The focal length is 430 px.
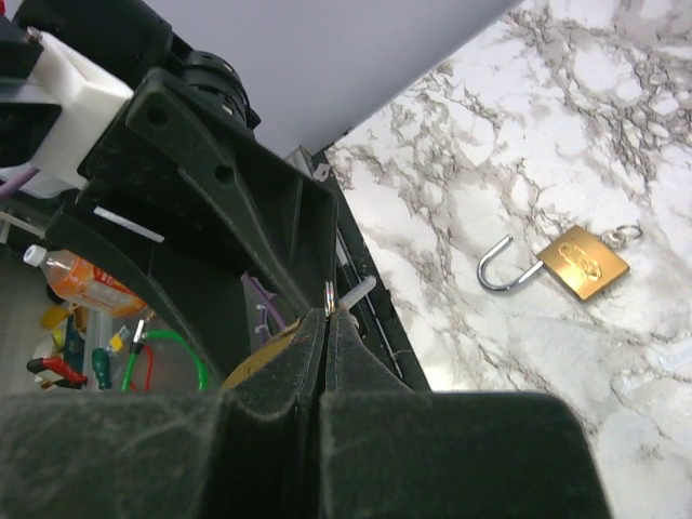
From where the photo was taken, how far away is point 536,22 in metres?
0.587

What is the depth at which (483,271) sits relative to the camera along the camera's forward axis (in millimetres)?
469

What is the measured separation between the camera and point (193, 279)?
22.2cm

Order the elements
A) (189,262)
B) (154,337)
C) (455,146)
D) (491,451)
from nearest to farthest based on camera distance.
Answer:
(491,451)
(189,262)
(455,146)
(154,337)

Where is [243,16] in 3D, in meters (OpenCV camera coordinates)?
(-0.143, -0.334, 0.573)

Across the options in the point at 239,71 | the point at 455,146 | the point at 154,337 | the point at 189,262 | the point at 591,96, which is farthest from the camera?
the point at 154,337

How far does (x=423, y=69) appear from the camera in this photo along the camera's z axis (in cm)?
70.6

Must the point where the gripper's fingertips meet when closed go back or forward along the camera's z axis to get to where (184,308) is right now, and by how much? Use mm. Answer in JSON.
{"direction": "forward", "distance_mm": 55}

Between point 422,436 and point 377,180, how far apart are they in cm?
60.2

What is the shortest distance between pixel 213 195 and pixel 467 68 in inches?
22.13

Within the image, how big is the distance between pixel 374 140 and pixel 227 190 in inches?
20.42

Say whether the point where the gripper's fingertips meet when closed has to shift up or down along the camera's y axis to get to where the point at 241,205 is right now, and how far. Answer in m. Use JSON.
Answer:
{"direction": "up", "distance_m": 0.043}

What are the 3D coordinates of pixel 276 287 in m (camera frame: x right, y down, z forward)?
(-0.031, 0.011, 0.179)

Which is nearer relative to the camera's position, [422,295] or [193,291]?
[193,291]

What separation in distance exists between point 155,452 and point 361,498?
0.016 meters

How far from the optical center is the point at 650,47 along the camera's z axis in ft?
1.571

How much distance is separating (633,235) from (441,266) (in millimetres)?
193

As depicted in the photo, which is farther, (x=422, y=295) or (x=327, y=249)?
(x=422, y=295)

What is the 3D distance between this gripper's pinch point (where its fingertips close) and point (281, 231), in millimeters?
57

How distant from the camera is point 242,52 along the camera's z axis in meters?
0.607

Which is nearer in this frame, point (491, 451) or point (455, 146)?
point (491, 451)

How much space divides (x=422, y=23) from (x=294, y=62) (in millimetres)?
207

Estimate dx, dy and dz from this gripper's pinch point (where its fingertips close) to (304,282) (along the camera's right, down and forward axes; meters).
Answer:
(-0.013, -0.011, 0.030)

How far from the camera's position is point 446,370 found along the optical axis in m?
0.444

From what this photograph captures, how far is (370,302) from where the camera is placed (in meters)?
0.540

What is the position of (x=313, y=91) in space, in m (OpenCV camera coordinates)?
(-0.058, -0.275, 0.684)

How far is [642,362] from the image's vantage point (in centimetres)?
35.7
